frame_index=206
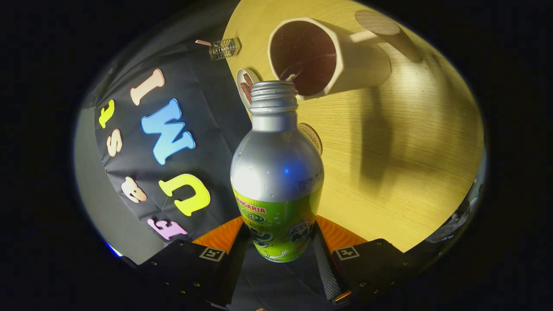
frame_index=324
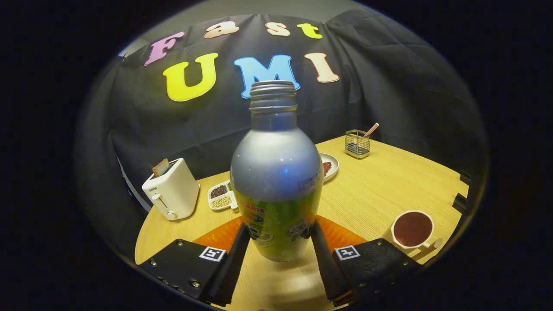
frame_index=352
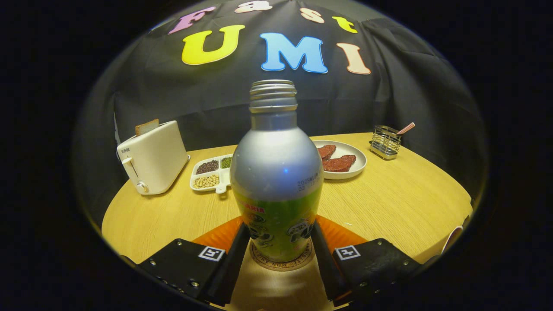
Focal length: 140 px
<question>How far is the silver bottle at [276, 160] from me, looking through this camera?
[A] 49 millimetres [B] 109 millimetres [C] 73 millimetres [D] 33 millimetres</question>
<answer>C</answer>
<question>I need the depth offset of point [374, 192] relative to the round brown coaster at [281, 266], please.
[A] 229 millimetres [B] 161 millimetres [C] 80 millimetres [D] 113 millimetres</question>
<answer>D</answer>
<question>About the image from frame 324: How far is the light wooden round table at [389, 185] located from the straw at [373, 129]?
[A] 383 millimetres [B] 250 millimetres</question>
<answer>B</answer>
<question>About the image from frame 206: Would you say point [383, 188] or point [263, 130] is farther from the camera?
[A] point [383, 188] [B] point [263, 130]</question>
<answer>A</answer>
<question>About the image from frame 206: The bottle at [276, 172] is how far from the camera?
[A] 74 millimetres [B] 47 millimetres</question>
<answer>A</answer>
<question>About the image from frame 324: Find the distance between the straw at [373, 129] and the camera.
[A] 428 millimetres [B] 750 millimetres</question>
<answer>A</answer>
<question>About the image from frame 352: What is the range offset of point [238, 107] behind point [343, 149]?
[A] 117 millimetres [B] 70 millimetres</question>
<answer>A</answer>
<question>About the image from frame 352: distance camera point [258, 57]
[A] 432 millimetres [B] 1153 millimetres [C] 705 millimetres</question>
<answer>A</answer>
